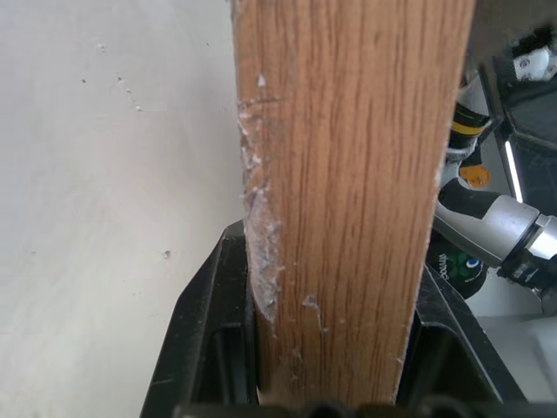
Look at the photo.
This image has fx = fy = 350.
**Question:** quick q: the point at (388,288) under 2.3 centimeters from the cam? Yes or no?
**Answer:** no

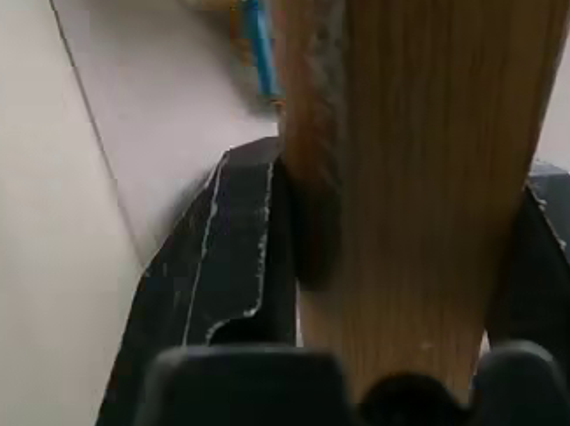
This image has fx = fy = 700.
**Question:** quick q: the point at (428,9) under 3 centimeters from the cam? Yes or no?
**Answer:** no

